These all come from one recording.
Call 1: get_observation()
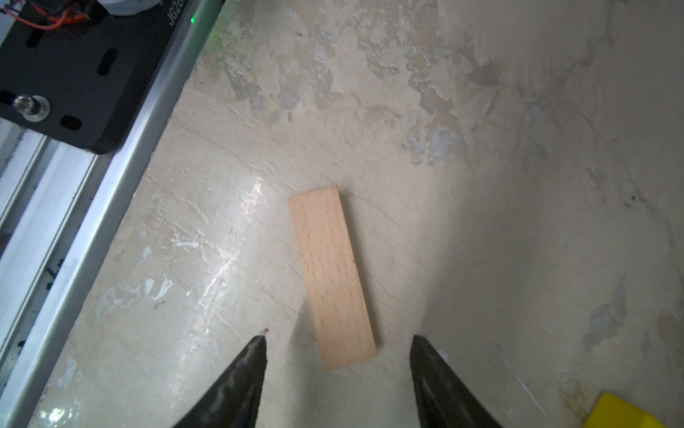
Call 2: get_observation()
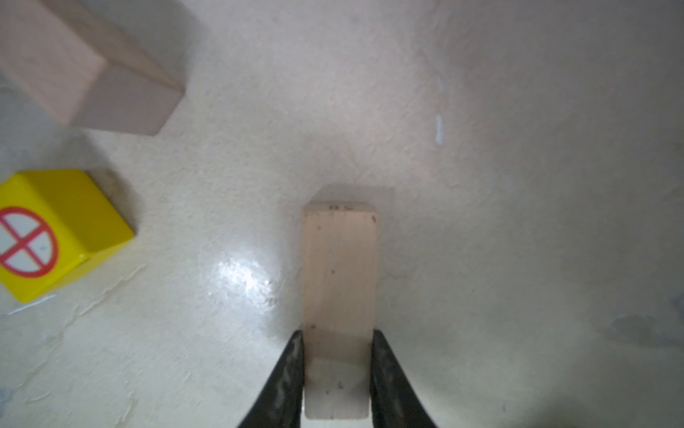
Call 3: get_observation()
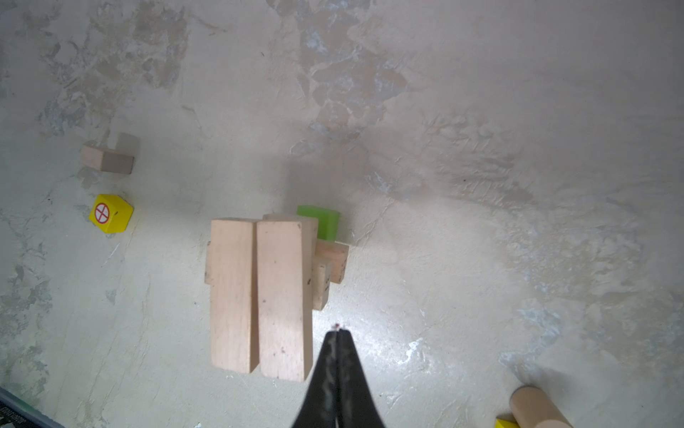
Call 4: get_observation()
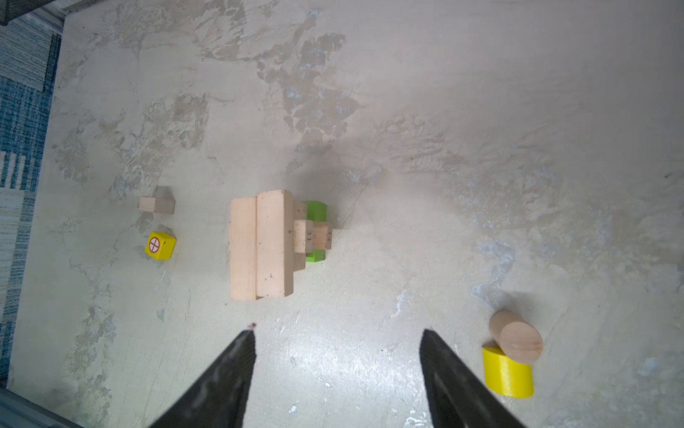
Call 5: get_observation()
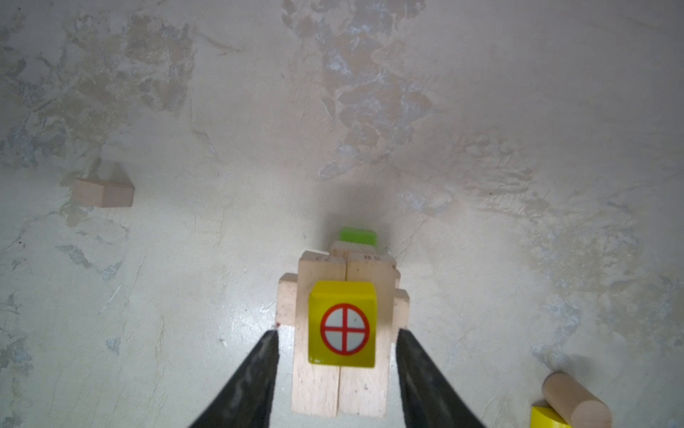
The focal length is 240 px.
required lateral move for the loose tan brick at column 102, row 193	left
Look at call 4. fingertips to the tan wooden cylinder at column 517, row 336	175 mm
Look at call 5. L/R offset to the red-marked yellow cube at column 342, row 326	right: 3 mm
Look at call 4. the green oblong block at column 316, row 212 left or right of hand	left
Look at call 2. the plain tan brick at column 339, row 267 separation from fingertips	37 mm
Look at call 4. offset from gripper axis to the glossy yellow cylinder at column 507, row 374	right: 142 mm and down: 116 mm
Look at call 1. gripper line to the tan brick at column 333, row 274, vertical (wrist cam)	up: 13 mm
